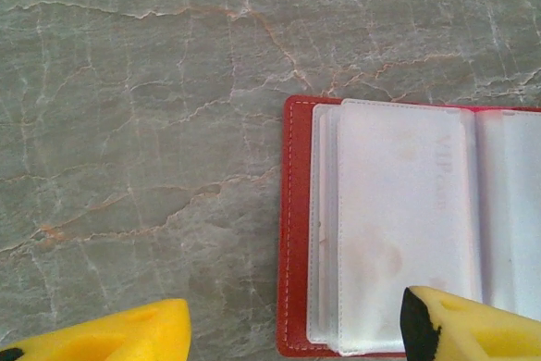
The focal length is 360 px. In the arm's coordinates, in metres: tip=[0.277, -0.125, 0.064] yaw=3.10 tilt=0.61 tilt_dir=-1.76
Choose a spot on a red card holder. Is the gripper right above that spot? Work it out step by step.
Red card holder: at (293, 344)
Going straight down, the gripper lands at: (283, 279)
Offset right in the image ≈ 0.003 m
Offset up in the image ≈ -0.025 m
Image right, in the arm's axes = (cos(yaw), sin(yaw)) = (cos(3.10), sin(3.10)) = (-0.999, 0.042)
Image up, in the arm's axes = (-sin(yaw), cos(yaw)) = (-0.042, -0.999)
Move = offset right * image right + offset up * image up = 0.003 * (-0.999, 0.042) + (-0.025) * (-0.042, -0.999) = (-0.002, 0.025) m
New position = tip + move = (0.277, -0.125) + (-0.002, 0.025) = (0.275, -0.100) m
Length of the move = sqrt((-0.002)^2 + 0.025^2) = 0.025 m
Lined up (within 0.02 m)? 0.025 >= 0.02, so no
